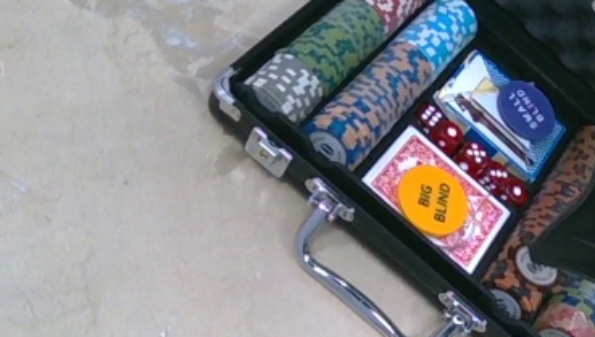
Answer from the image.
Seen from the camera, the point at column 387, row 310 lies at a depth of 0.418 metres.
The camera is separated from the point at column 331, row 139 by 0.418 metres.
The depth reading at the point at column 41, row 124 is 0.415 metres.
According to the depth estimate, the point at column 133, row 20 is 0.467 metres from the camera.
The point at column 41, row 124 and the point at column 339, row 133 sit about 0.165 metres from each other.
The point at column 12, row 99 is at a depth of 0.418 metres.
